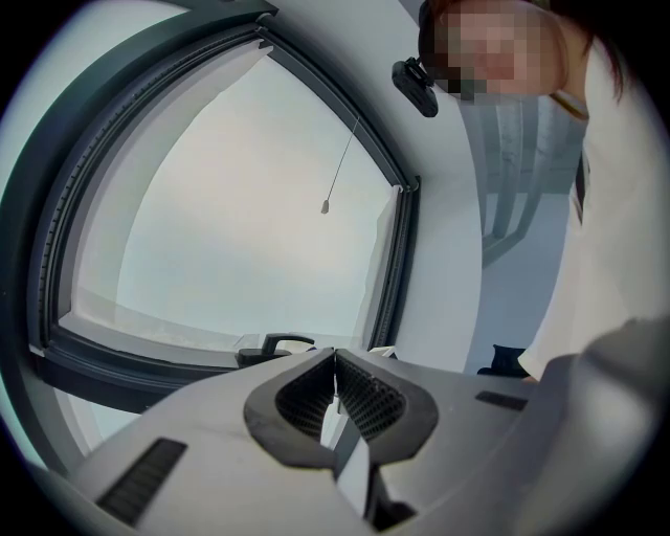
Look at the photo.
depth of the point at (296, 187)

34.6 cm

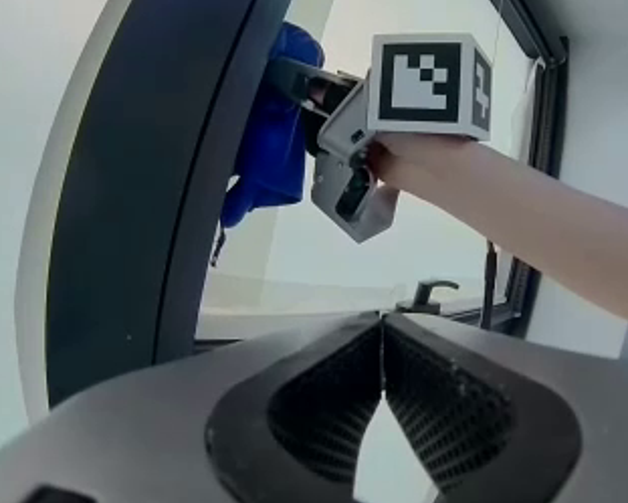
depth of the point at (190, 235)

24.6 cm

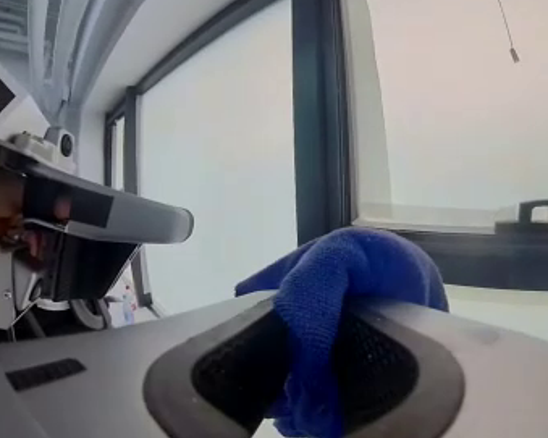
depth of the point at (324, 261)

9.2 cm

